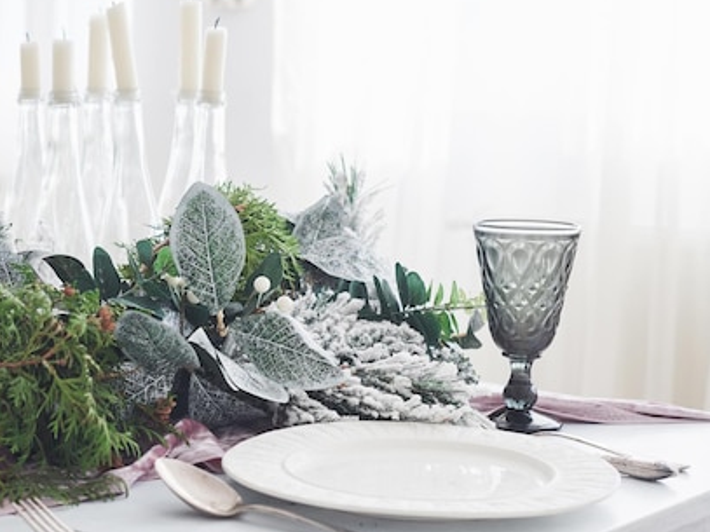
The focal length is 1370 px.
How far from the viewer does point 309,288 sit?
4.22 ft

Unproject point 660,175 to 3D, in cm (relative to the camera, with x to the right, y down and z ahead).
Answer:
(62, -18, 280)

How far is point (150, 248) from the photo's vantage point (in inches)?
47.9

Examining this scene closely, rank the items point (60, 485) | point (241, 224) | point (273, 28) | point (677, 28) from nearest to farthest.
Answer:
point (60, 485), point (241, 224), point (677, 28), point (273, 28)

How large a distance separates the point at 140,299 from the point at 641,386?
186 centimetres

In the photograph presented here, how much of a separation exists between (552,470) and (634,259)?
1.85 meters

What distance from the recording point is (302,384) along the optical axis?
1.13m

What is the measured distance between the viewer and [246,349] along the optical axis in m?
1.14

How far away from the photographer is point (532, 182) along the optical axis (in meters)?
3.04

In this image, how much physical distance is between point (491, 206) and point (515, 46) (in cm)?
36

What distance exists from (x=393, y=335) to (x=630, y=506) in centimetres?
31

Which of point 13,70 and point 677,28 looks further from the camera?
point 13,70

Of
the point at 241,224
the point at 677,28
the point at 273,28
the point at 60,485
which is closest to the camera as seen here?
the point at 60,485

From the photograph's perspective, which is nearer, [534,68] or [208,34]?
[208,34]

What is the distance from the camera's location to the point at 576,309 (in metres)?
2.93

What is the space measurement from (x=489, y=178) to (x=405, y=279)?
71.7 inches

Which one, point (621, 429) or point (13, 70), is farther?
point (13, 70)

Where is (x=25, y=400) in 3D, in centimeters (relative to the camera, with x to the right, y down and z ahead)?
(-24, 10, 99)

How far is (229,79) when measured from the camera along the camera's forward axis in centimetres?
375

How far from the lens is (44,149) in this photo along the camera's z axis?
1.37 metres

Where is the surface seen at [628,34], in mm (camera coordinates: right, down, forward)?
(560, -475, 2835)

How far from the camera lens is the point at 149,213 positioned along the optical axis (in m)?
1.44

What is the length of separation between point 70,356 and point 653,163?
6.58ft
